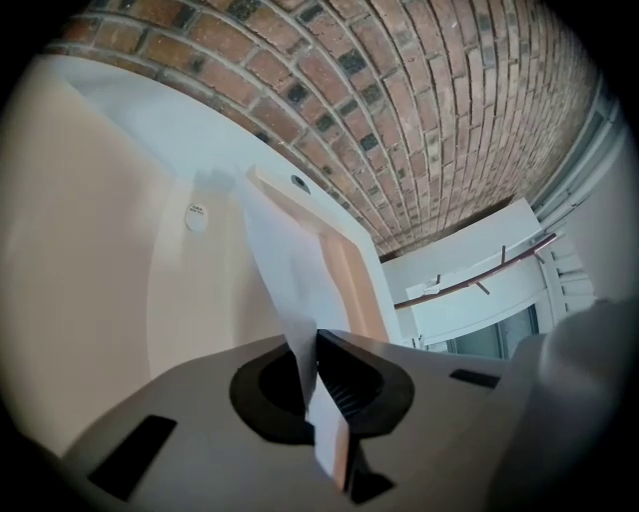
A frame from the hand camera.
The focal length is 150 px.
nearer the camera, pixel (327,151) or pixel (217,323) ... pixel (217,323)
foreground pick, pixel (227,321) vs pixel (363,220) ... pixel (227,321)
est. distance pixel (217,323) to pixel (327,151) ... 16 inches
